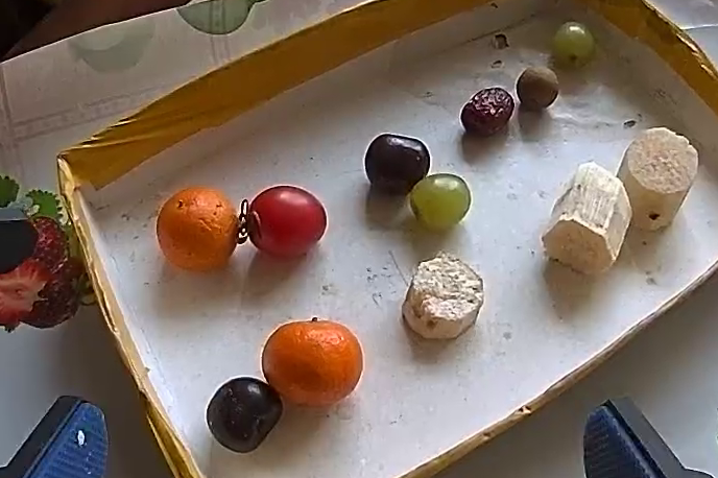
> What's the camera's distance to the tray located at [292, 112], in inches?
12.4 in.
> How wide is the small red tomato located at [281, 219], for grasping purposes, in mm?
31 mm.
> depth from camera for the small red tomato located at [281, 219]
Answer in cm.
25.8 cm.
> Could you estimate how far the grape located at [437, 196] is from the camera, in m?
0.268 m.
